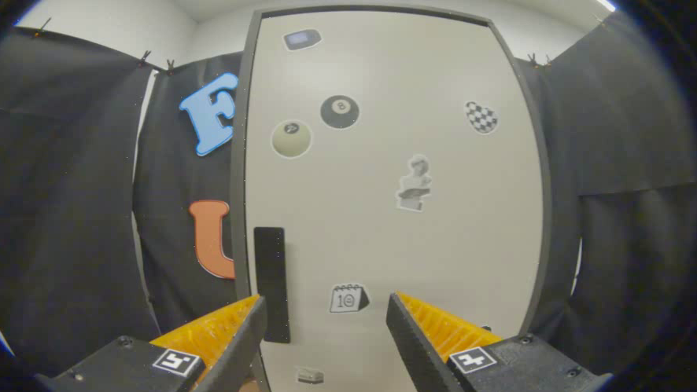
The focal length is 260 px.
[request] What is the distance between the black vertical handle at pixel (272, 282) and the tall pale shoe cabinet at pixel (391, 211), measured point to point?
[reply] Approximately 6.0 inches
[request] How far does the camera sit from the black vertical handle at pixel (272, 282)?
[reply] Approximately 9.9 inches
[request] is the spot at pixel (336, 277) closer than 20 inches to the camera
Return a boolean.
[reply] True
